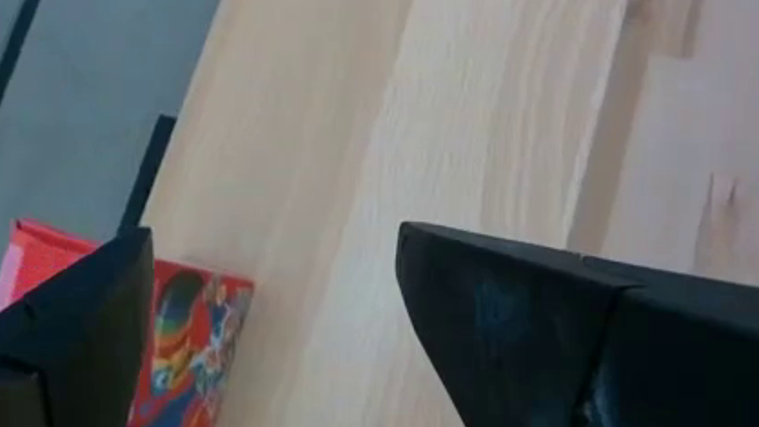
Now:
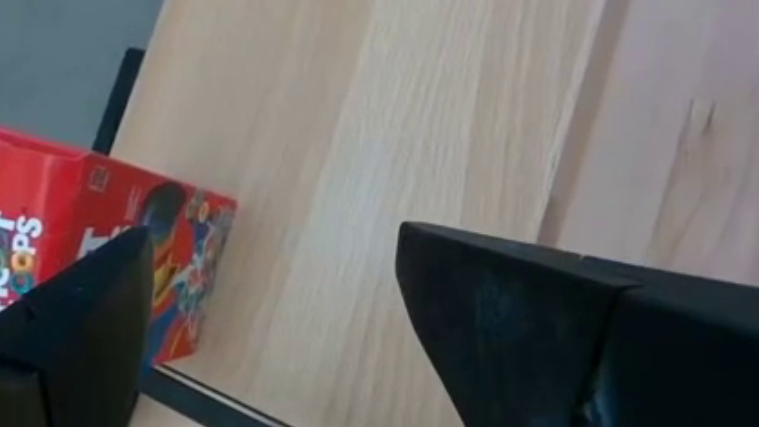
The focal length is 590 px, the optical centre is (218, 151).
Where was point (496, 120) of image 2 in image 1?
[503, 208]
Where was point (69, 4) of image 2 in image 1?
[106, 69]
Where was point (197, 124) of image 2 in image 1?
[217, 206]
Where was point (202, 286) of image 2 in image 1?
[220, 366]
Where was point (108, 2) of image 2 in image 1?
[142, 67]
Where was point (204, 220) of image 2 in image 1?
[221, 303]
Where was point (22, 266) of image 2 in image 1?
hidden
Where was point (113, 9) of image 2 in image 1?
[147, 74]
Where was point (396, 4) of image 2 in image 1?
[405, 94]
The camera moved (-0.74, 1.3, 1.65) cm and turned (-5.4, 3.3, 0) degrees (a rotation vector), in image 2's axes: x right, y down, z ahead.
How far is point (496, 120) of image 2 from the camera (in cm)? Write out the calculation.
Match in image 1: (503, 208)
Lens distortion: small
Without the rotation = (503, 208) rotated by (5.4, -3.3, 0) degrees = (461, 151)
Parallax in x = 461 − 496 = -35 px
Pixels from centre = 461 − 218 = 243 px
Depth = (focal length × move right − pixels from centre × move ahead) ÷ parallax = (590 × (-0.74) − 243 × 1.65) ÷ (-35) = (-436.6 − 400.95) ÷ (-35) = -837.55 ÷ (-35) = 23.9 cm
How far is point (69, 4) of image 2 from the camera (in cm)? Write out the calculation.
Match in image 1: (106, 69)
Lens distortion: small
Without the rotation = (106, 69) rotated by (5.4, -3.3, 0) degrees = (68, 10)
Parallax in y = 10 − 4 = 6 px, too small to triangulate
Estimated depth ≈ 162.7 cm
